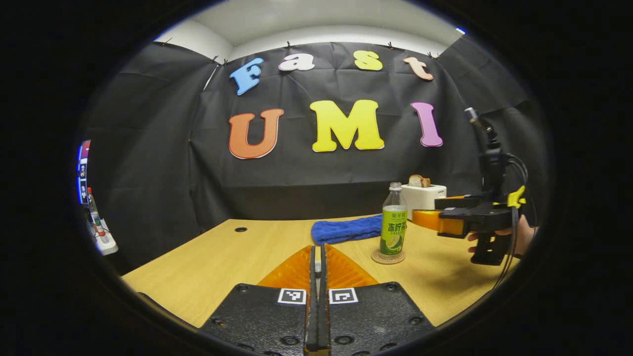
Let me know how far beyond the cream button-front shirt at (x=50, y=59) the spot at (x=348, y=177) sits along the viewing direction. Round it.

I don't see the cream button-front shirt anywhere in the frame.

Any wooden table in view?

yes

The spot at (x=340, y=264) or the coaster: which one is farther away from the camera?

Of the spot at (x=340, y=264) and the coaster, the one sitting further away is the coaster.

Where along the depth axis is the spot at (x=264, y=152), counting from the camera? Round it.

The camera is separated from the spot at (x=264, y=152) by 70 centimeters.

